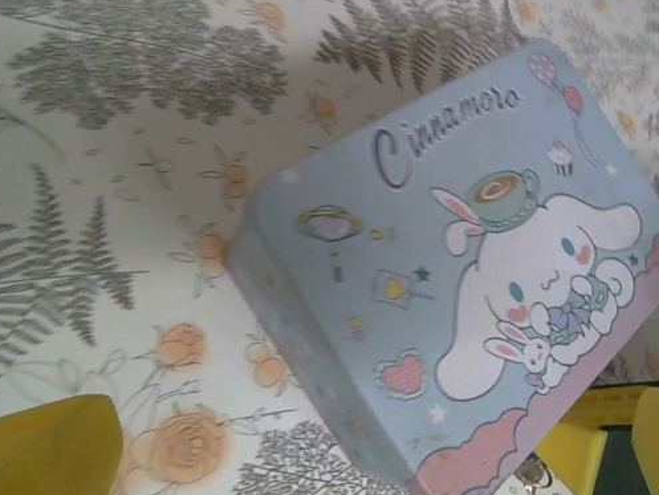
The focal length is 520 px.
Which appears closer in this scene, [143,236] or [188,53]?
[143,236]

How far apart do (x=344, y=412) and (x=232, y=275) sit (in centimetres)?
7.9

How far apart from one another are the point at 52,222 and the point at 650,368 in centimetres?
32.8

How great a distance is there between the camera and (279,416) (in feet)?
0.743

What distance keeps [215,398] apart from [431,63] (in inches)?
8.67

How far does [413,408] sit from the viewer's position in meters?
0.166

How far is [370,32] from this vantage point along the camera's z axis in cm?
29.3

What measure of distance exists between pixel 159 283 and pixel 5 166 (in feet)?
0.252

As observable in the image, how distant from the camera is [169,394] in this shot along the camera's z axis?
0.215m

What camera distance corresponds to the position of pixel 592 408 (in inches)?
9.15

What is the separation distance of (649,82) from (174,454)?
398 mm

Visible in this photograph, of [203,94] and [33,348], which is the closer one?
[33,348]

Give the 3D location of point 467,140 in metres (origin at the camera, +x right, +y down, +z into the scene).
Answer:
(0.054, -0.042, 0.198)

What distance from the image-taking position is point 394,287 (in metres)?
0.174

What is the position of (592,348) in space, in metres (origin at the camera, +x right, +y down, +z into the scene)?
(0.102, 0.039, 0.194)

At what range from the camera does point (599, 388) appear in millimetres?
255

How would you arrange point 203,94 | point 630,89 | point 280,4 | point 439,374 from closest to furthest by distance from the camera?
point 439,374 → point 203,94 → point 280,4 → point 630,89

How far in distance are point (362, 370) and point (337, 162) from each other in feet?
0.230

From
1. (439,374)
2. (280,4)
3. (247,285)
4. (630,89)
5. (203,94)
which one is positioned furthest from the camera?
(630,89)

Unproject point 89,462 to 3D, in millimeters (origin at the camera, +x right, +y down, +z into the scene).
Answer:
(-40, 36, 90)

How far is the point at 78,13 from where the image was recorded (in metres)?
0.241

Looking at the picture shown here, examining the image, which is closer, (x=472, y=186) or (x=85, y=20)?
(x=472, y=186)

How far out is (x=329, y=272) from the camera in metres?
0.169
